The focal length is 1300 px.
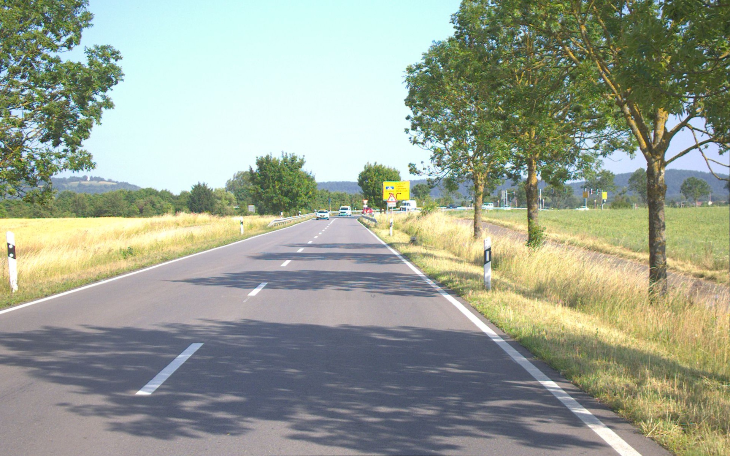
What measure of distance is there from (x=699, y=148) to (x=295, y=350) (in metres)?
10.4

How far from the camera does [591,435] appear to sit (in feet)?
29.2

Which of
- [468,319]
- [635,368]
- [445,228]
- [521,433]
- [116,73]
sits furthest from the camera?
[445,228]

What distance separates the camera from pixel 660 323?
1855 centimetres

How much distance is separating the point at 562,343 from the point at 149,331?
16.6 feet

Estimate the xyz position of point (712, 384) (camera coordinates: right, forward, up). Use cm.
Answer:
(327, 1218, -150)

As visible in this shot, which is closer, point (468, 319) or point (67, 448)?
point (67, 448)

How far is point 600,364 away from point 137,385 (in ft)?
14.4

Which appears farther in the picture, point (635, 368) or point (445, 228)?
point (445, 228)

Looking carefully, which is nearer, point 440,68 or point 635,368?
point 635,368

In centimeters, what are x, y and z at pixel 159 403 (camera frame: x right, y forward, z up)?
(-158, 1014, -139)

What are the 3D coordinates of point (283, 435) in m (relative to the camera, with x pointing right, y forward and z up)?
(-0.53, 8.73, -1.41)

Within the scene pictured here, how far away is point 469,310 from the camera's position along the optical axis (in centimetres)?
1924

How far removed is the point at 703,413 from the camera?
9611 millimetres

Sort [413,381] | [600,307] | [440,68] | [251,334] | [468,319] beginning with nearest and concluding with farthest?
[413,381] < [251,334] < [468,319] < [600,307] < [440,68]

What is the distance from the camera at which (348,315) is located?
18218mm

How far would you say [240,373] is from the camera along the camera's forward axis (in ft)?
38.9

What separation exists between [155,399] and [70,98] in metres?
18.4

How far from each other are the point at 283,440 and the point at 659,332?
10.8 metres

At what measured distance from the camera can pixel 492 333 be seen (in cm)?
1582

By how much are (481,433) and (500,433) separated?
5.3 inches

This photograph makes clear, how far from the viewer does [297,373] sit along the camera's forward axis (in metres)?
12.1

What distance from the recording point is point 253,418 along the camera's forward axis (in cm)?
947
